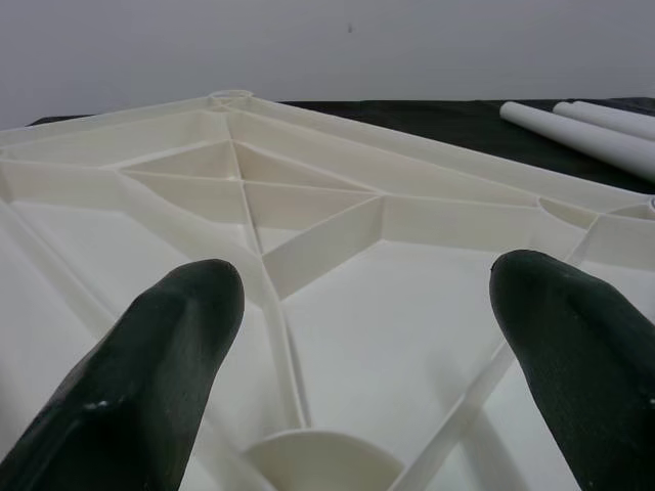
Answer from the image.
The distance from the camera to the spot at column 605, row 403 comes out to 2.5 inches.
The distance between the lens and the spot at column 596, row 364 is 2.6 inches.
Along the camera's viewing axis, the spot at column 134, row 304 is 2.8 inches out.
